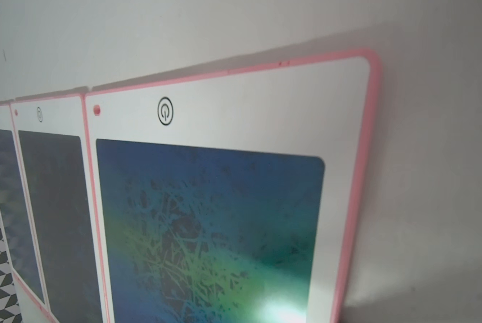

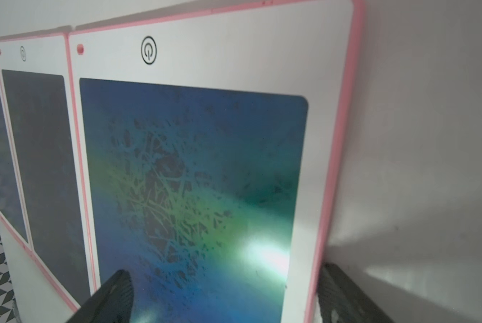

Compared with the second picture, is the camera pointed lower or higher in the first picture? higher
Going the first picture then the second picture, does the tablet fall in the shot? no
